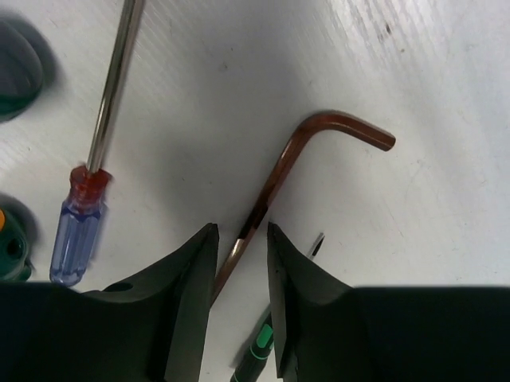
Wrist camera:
Is the blue-handled screwdriver near (84, 203) at a distance of less than 0.032 m from the tips of the gripper fingers? True or false?
false
Please estimate how far the hex key lies ahead of the gripper tips along its pointing axis. A rough figure will do.
0.01 m
sideways move needed to align with the hex key? A rough figure will do.
0.04 m right
